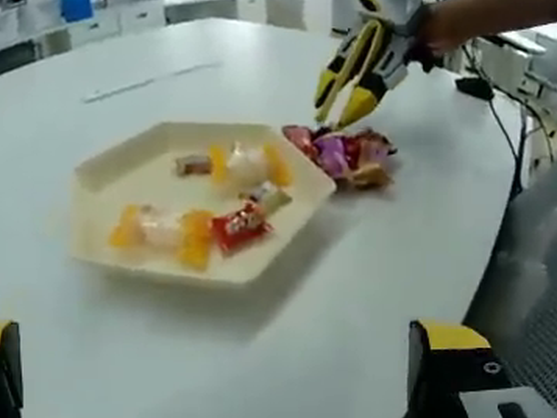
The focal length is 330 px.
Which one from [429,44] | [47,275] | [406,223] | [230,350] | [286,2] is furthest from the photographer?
[286,2]

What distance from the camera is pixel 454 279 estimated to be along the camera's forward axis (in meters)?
0.23

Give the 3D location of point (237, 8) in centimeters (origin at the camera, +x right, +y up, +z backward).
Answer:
(-31.1, 189.7, -271.8)

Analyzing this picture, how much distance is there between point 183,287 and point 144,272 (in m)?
0.04

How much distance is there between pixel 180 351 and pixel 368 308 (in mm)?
124

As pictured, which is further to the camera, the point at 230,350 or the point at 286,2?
the point at 286,2

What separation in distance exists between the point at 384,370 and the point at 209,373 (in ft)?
0.34

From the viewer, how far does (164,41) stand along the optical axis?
831 millimetres

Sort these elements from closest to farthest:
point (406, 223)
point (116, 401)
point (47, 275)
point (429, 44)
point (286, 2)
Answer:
point (116, 401) → point (47, 275) → point (406, 223) → point (429, 44) → point (286, 2)

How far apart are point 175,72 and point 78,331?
0.54 m

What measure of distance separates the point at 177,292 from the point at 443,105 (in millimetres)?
538

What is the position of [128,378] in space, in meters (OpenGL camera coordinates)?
(-0.080, -0.100, -0.158)

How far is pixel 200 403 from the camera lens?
154 mm

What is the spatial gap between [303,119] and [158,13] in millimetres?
2493

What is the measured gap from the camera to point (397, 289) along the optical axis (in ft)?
0.74

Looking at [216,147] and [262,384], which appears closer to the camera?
[262,384]

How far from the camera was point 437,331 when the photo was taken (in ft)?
0.31

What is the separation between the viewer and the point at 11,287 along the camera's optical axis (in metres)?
0.19

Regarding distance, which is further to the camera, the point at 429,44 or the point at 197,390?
the point at 429,44

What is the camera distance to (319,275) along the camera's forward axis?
0.23 m

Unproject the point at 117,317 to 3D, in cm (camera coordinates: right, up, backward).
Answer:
(-10.1, -7.3, -18.8)

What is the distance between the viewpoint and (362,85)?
33.8 cm

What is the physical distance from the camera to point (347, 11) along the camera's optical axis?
169.10 inches
